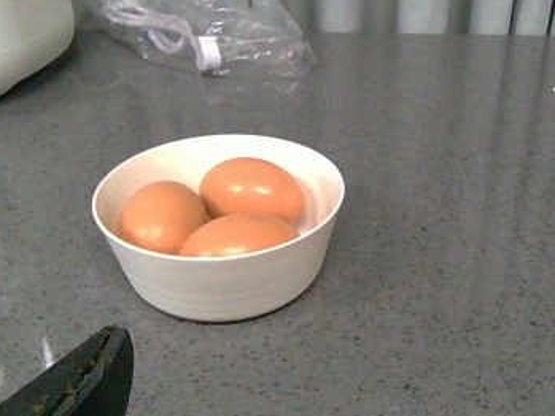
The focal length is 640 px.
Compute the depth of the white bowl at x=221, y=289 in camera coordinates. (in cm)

27.0

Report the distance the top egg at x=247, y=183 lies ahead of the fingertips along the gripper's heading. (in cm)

21.3

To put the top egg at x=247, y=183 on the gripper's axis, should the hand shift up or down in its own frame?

down

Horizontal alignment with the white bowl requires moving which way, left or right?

left

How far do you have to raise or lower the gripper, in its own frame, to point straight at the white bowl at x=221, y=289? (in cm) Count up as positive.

-9.6

